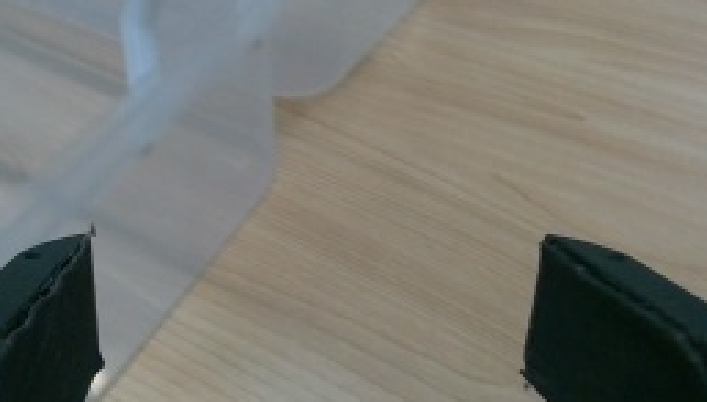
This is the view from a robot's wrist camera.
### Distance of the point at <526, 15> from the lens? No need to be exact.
0.37 m

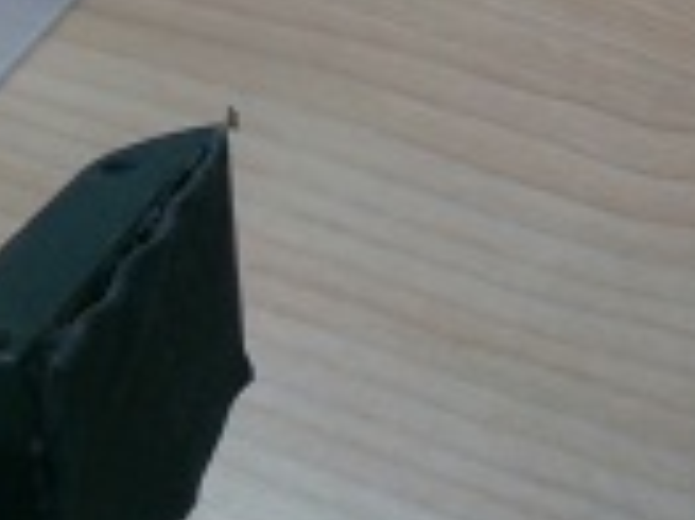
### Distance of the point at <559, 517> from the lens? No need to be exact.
0.15 m

